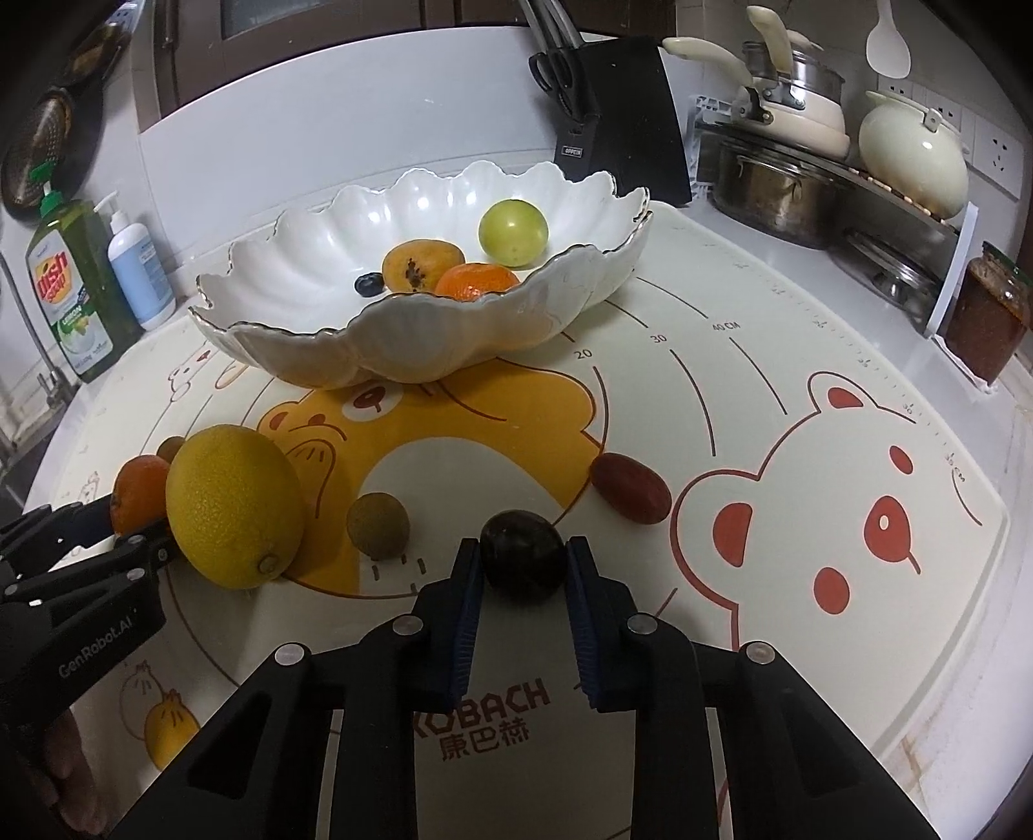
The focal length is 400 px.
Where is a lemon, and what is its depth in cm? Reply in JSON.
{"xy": [236, 508], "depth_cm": 9.8}
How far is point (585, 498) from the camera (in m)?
0.148
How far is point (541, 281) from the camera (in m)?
0.128
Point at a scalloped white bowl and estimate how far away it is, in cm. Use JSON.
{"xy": [310, 352], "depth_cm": 12.8}
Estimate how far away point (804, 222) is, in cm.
34.8
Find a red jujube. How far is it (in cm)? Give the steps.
Pixel: (631, 487)
Edges: (615, 510), (645, 466)
Apparent size = √((645 - 615)² + (510 - 466)²) = 53 px
True size ≈ 1.9 cm
Distance = focal length · true size / apparent size = 400 · 1.9 / 53 = 14.3 cm
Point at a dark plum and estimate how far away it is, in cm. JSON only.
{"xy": [523, 555], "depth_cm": 10.9}
